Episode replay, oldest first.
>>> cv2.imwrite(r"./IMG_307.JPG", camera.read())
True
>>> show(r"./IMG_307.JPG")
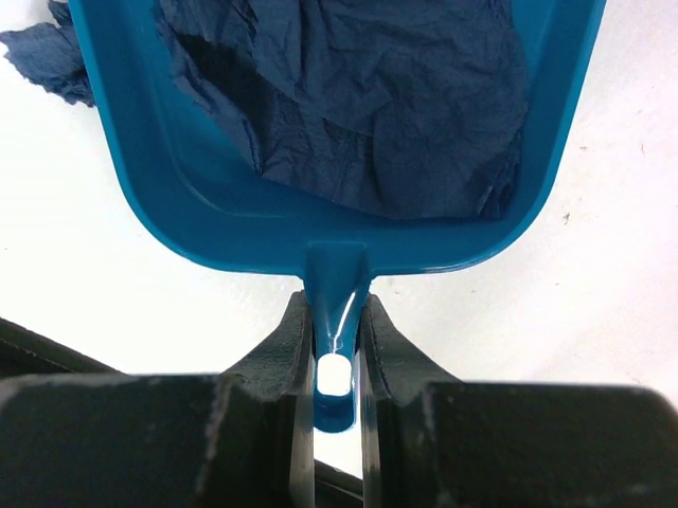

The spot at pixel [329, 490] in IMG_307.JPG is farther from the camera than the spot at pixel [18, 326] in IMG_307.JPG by 59mm.
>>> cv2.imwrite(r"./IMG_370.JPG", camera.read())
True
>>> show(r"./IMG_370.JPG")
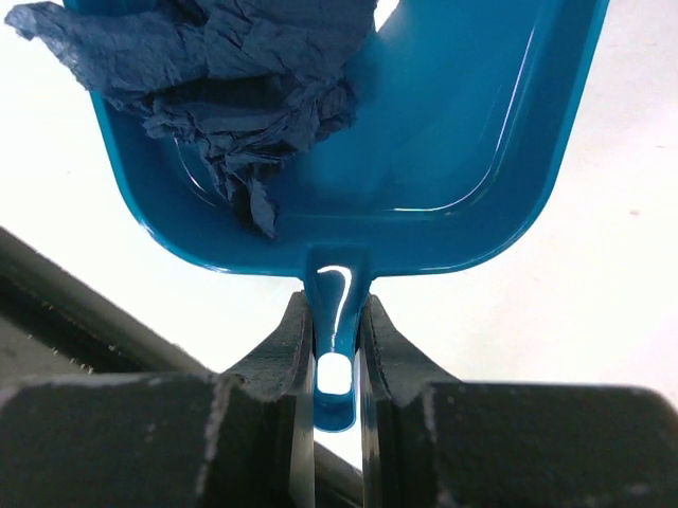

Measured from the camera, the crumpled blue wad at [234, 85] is 105mm away.
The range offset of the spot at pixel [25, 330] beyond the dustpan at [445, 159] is 75mm.
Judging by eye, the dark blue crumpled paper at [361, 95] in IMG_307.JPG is 116mm from the camera.
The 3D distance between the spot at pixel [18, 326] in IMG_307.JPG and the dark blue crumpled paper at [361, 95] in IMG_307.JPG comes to 230mm.
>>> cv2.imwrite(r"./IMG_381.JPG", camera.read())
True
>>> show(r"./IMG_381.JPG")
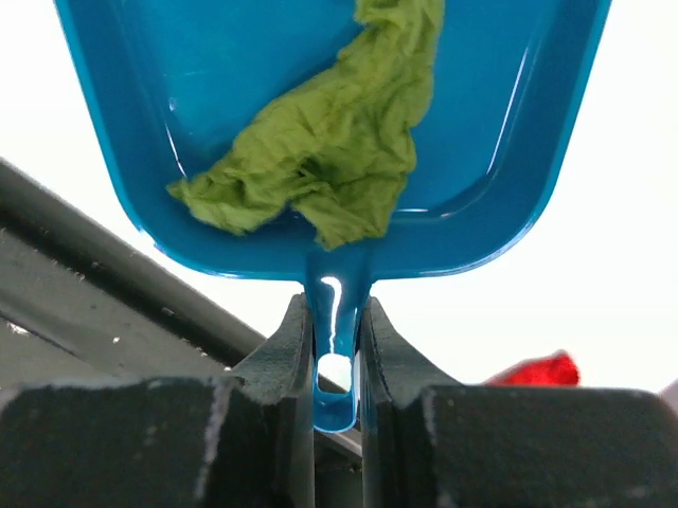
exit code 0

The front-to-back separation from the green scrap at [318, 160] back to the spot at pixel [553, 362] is 291mm.
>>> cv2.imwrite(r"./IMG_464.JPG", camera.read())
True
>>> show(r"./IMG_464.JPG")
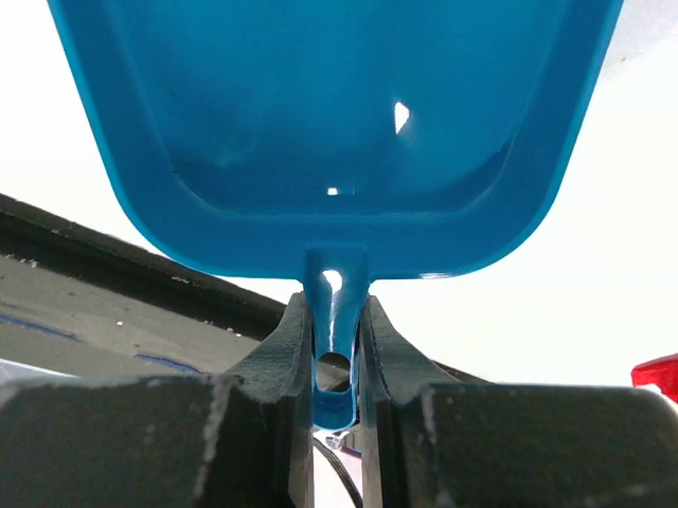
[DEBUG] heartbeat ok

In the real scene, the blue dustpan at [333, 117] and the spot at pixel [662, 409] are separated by 106mm, point to point.
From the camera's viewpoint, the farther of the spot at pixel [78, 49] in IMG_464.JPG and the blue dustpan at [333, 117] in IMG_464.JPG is the blue dustpan at [333, 117] in IMG_464.JPG.
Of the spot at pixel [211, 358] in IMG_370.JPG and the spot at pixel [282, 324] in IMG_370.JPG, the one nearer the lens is the spot at pixel [282, 324] in IMG_370.JPG.
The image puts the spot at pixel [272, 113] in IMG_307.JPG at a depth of 118mm.
